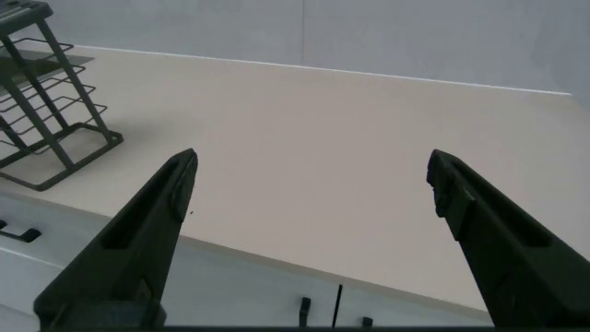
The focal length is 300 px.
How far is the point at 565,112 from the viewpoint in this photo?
52.1 cm

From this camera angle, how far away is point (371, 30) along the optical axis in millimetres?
691

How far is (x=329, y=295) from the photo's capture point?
0.346 metres

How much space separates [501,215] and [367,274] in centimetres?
23.2

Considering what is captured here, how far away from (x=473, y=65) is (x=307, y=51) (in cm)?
38.5

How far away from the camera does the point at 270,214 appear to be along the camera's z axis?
35.9 centimetres

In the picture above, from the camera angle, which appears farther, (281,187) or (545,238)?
(281,187)

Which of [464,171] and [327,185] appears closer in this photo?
[464,171]

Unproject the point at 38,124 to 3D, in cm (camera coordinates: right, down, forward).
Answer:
(-33.3, -5.6, 38.5)

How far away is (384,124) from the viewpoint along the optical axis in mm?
483

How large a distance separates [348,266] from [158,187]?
25.1 centimetres

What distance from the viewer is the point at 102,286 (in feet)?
0.204

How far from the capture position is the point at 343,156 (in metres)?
0.430

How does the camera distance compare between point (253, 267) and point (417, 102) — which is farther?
point (417, 102)

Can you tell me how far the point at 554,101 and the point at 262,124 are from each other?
535 millimetres

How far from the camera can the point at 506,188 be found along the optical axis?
1.220 ft

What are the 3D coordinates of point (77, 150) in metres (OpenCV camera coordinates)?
(-0.349, -0.027, 0.479)

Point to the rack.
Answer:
[46, 101]
